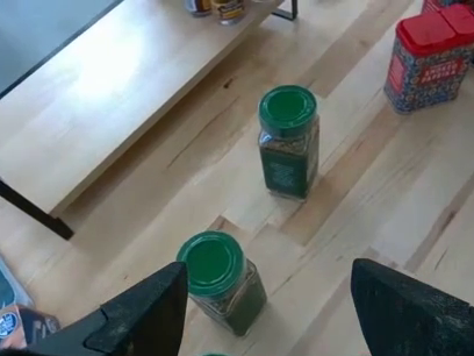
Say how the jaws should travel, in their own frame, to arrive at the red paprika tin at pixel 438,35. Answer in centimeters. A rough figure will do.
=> Go 17 centimeters right, 9 centimeters up and 26 centimeters forward.
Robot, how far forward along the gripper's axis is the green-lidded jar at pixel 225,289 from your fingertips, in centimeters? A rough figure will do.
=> About 10 centimeters.
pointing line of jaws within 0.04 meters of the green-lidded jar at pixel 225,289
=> no
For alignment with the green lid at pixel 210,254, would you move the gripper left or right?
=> It's left for the green lid at pixel 210,254.
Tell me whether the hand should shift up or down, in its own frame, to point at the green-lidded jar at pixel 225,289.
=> Go down.
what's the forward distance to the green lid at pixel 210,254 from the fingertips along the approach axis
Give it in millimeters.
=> Close to 120 millimeters.
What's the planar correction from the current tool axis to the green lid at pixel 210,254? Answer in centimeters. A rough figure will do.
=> To center the green lid at pixel 210,254 on the tool axis, the gripper moves 2 centimeters left and 5 centimeters down.
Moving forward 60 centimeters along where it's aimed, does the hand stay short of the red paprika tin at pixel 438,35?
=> no
